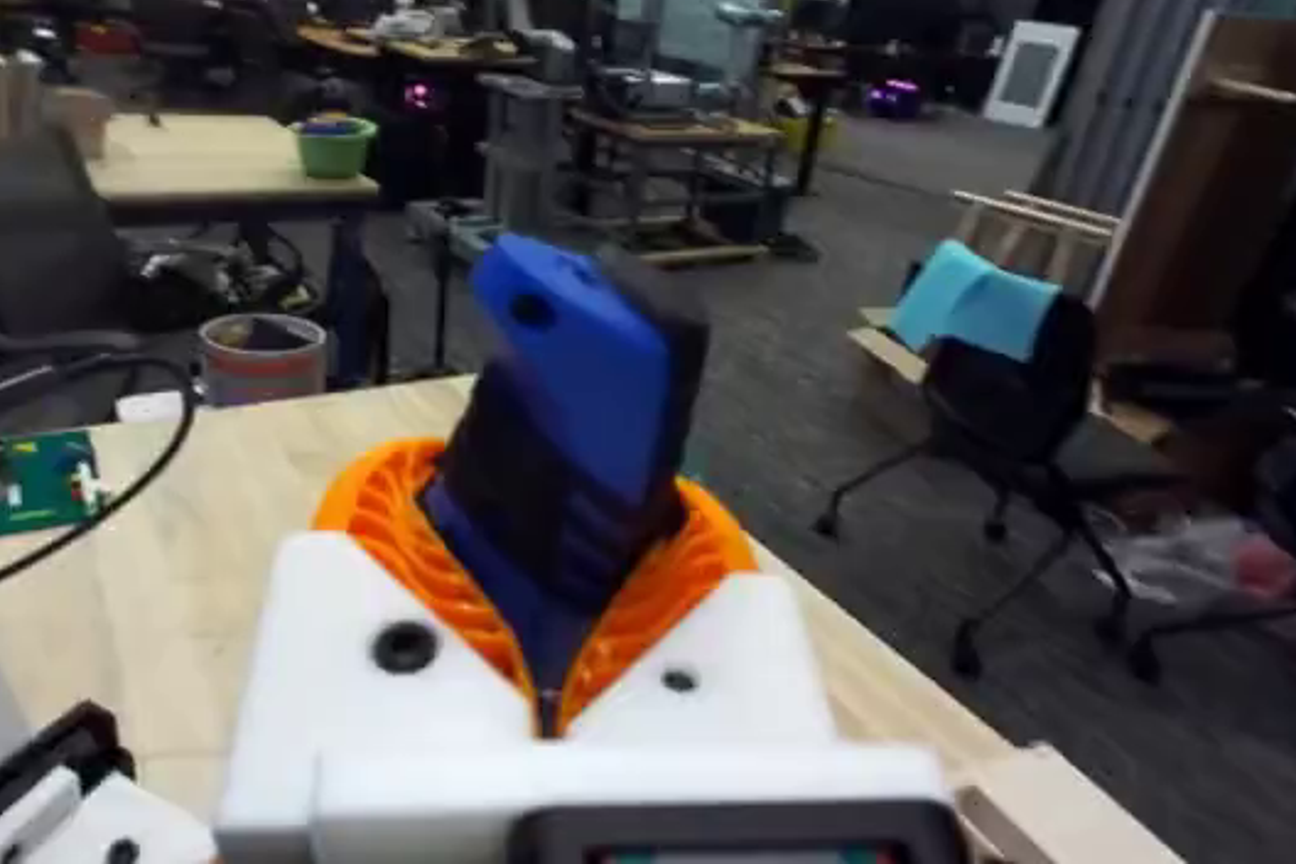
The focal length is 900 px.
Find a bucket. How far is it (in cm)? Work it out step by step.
Location: (263, 349)
Edge pixels: (202, 360), (327, 360)
Apparent size = 327 - 202 = 125 px
Physical size: about 14.9 cm
Depth = focal length * physical size / apparent size = 900 * 14.9 / 125 = 107.3 cm
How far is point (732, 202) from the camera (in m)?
5.12
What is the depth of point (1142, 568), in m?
2.46
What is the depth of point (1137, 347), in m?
2.79
